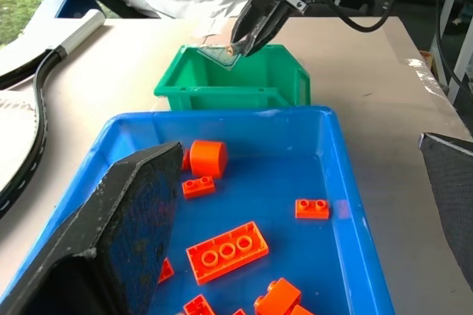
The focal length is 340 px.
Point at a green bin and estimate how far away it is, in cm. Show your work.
Pixel: (269, 78)
Edges: (161, 78), (307, 74)
Span in the image = sqrt((307 - 161)^2 + (78 - 74)^2) = 146 px
Physical span ≈ 18.2 cm
Distance from the camera = focal length * physical span / span in the image = 340 * 18.2 / 146 = 42.4 cm
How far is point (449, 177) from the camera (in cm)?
8.5
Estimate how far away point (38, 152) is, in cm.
37.9
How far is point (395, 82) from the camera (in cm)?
48.7
